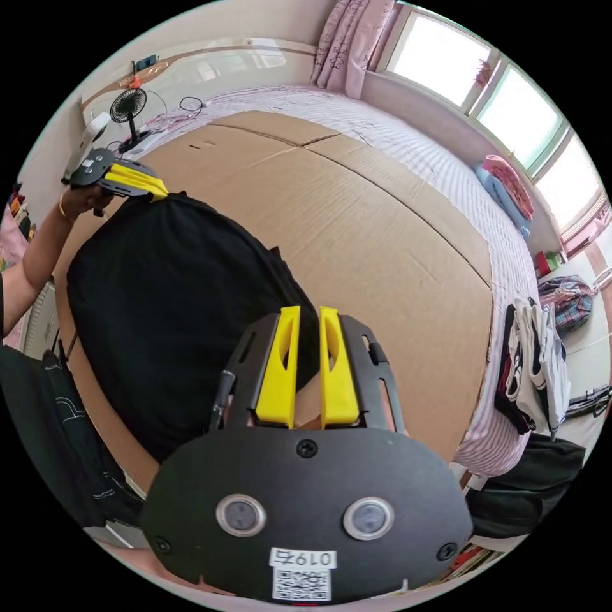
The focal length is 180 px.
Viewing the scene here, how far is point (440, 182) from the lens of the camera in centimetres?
73.5

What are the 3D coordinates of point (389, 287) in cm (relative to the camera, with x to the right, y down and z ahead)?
(17.8, -5.5, 37.3)

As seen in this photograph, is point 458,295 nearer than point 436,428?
No

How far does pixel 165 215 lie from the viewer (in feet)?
1.034

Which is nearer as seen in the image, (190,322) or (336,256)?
(190,322)

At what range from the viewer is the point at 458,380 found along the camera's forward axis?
1.090 feet

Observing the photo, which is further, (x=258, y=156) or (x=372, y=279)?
(x=258, y=156)

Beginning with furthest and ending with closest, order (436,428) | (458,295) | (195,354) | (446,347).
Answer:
(458,295) > (446,347) > (436,428) > (195,354)

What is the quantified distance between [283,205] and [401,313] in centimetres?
37.8

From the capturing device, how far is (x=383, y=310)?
1.154 feet

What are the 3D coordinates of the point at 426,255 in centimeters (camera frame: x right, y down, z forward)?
(33.8, -16.0, 43.6)

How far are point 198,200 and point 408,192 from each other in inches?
27.92

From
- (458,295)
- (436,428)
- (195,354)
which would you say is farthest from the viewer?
(458,295)

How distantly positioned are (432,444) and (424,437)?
4.1 centimetres

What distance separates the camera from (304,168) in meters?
0.471

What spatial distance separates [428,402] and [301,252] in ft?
1.388

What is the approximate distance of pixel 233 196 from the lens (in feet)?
1.270

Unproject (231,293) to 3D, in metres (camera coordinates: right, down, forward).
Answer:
(-0.133, -0.031, 0.291)

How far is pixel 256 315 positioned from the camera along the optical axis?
0.934 feet

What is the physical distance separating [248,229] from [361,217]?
0.957ft

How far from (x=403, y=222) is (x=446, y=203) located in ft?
1.423

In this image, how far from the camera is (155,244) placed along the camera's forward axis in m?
0.293

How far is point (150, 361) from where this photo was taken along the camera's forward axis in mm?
222
